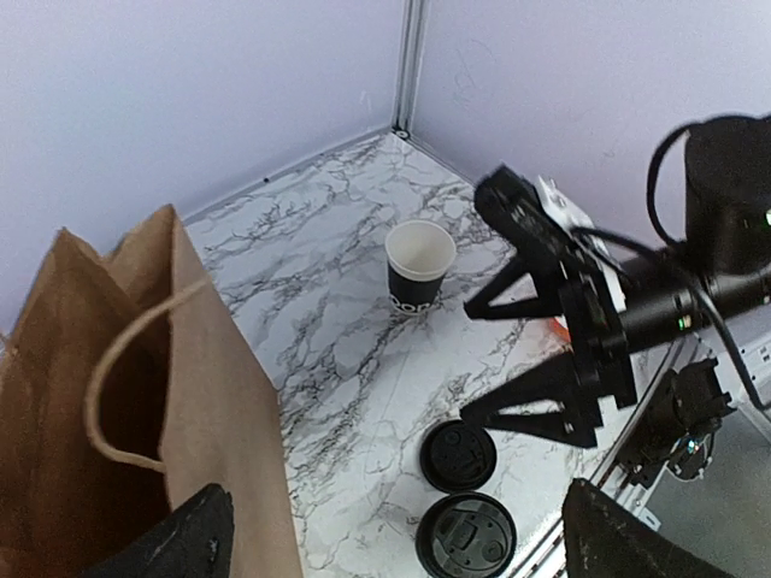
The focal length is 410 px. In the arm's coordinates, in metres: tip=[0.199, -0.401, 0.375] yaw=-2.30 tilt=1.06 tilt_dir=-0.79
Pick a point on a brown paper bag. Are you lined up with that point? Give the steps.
Brown paper bag: at (188, 378)
Spot straight below the gripper: (362, 543)
Error right in the picture ≈ -0.097 m
Error up in the picture ≈ 0.065 m
Picture right, in the arm's axes = (cos(yaw), sin(yaw)) = (cos(-2.30), sin(-2.30)) = (-0.666, -0.746)
Picture up, in the arm's axes = (-sin(yaw), cos(yaw)) = (0.746, -0.666)
Move = error right · picture right + error up · picture up = -0.097 · (-0.666, -0.746) + 0.065 · (0.746, -0.666) = (0.113, 0.029) m
Target = tip + move = (0.199, -0.401) + (0.113, 0.029) = (0.312, -0.372) m
Length of the move = √(0.113² + 0.029²) = 0.117 m
Lined up (within 0.02 m)? 0.117 ≥ 0.02, so no
